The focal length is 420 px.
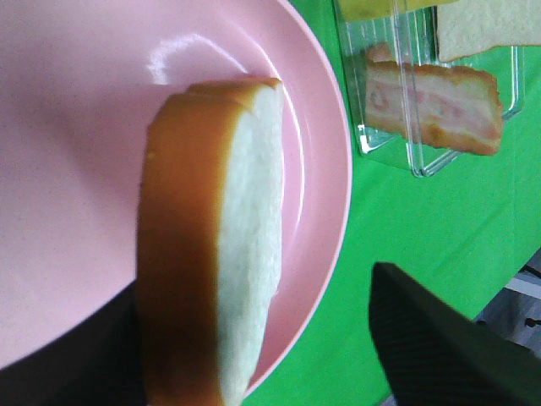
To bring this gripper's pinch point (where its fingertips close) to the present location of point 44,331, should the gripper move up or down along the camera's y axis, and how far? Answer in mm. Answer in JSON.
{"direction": "down", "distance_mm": 25}

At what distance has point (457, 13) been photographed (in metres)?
0.286

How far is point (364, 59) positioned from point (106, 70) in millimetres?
152

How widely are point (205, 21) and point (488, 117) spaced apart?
13.3cm

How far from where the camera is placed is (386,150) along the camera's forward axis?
0.259 meters

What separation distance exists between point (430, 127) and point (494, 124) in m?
0.038

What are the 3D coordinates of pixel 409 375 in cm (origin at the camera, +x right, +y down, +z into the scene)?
(3.1, 4.3, 9.4)

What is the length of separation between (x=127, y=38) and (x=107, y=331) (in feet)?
0.400

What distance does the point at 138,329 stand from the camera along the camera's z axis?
90mm

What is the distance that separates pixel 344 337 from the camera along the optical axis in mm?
301

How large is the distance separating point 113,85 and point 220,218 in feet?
0.376

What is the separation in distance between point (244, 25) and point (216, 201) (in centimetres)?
13.6

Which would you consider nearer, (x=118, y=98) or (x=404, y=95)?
(x=118, y=98)

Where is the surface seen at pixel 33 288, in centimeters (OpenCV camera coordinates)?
(-8.9, 3.9, 15.9)

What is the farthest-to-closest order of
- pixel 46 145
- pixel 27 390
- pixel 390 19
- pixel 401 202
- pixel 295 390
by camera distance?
pixel 401 202, pixel 295 390, pixel 390 19, pixel 46 145, pixel 27 390

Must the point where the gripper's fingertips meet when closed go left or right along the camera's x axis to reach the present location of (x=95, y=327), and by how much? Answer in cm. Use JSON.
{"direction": "left", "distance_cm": 3.4}

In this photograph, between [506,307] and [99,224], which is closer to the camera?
[99,224]

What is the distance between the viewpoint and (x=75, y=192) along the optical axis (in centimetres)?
16.4

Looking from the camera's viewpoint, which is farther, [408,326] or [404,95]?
[404,95]

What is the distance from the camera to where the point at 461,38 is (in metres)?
0.292

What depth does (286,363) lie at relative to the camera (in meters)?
0.266

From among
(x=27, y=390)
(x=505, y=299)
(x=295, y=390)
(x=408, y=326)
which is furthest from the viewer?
(x=505, y=299)

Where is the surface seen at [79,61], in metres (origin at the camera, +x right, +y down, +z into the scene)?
(-0.071, -0.046, 0.157)

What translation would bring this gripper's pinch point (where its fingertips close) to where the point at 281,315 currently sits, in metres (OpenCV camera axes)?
(0.007, 0.040, 0.106)

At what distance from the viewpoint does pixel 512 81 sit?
0.308m

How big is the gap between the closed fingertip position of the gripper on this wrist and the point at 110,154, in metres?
0.092

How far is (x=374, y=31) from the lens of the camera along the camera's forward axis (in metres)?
0.242
